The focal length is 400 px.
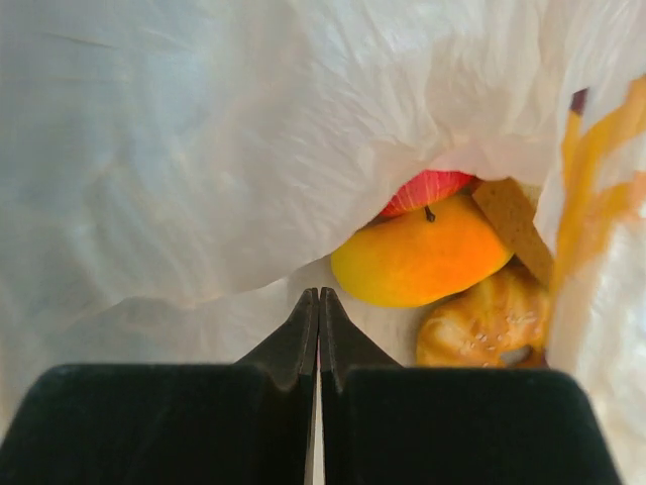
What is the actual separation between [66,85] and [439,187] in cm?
22.6

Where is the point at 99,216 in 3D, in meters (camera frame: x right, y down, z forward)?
(-0.137, -0.018, 0.241)

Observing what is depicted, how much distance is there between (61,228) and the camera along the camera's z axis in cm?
24.0

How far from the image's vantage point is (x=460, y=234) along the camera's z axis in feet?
0.76

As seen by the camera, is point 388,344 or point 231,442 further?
point 388,344

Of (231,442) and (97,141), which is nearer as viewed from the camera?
(231,442)

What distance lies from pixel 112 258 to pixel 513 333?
256 millimetres

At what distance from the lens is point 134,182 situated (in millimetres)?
239

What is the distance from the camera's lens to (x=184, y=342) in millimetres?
257

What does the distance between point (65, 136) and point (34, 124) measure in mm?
17

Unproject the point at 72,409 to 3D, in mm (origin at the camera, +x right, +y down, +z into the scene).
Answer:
(-20, 13, 32)

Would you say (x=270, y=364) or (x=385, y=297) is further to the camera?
(x=385, y=297)

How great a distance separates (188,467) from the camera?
2.9 centimetres

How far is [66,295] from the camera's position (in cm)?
24.3

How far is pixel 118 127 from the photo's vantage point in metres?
0.24

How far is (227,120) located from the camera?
0.555ft

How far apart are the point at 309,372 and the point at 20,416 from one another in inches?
1.95

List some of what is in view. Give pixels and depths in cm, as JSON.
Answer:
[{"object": "orange fruit wedge", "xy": [419, 258], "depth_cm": 22.8}, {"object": "brown bread slice", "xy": [510, 223], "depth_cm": 22.9}, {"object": "red apple", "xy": [424, 187], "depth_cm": 21.7}, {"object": "golden pastry", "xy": [485, 323], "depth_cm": 24.8}]
